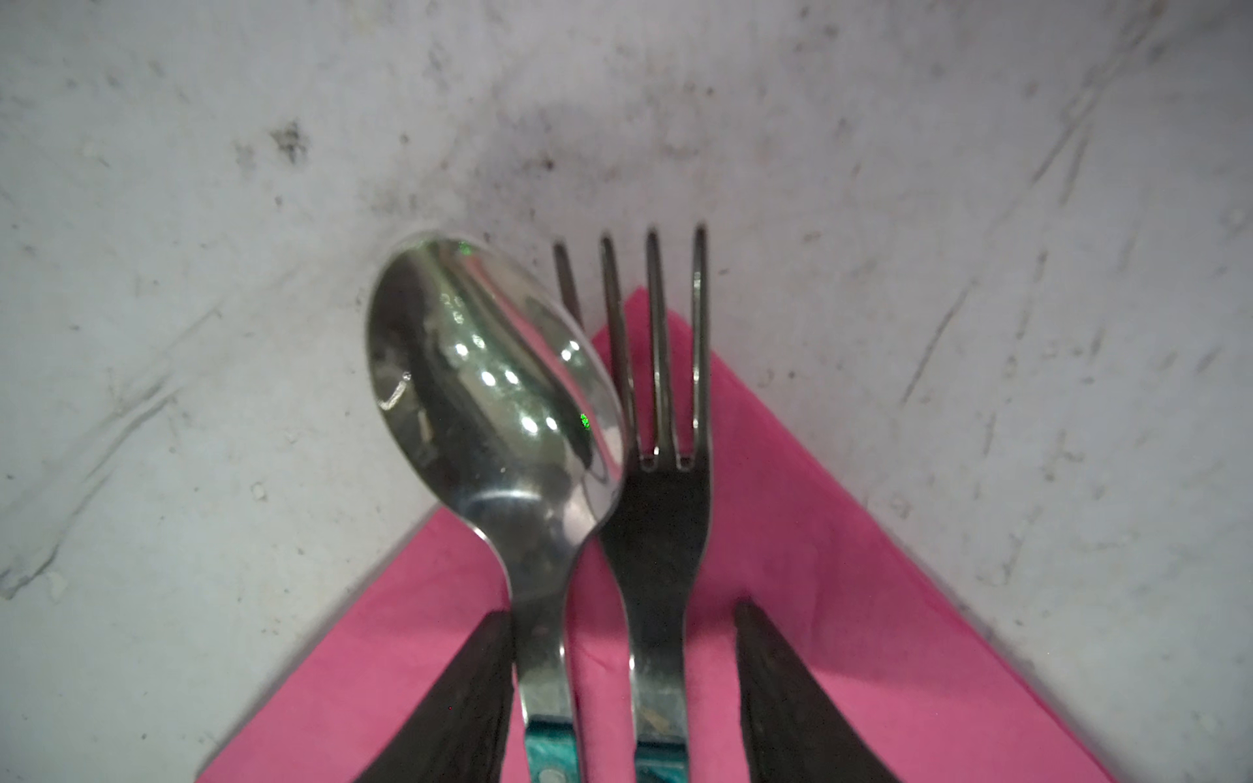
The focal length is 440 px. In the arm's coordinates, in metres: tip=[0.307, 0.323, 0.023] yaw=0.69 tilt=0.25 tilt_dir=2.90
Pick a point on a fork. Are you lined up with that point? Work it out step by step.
Fork: pixel (654, 534)
Spot straight below the gripper: (615, 621)
Gap right in the image ≈ 0.008 m
Gap up in the image ≈ 0.023 m
Image right, in the arm's axes = (cos(yaw), sin(yaw)) = (cos(0.69), sin(0.69)) = (0.771, 0.637)
Image up, in the arm's axes = (-sin(yaw), cos(yaw)) = (-0.637, 0.771)
Move = gap right · image right + gap up · image up = 0.008 · (0.771, 0.637) + 0.023 · (-0.637, 0.771) = (-0.008, 0.023) m
Goal = tip + move = (0.307, 0.323) + (-0.008, 0.023) = (0.299, 0.346) m
Distance to move = √((-0.008)² + 0.023²) = 0.024 m
Lined up (within 0.02 m)? 0.024 ≥ 0.02, so no
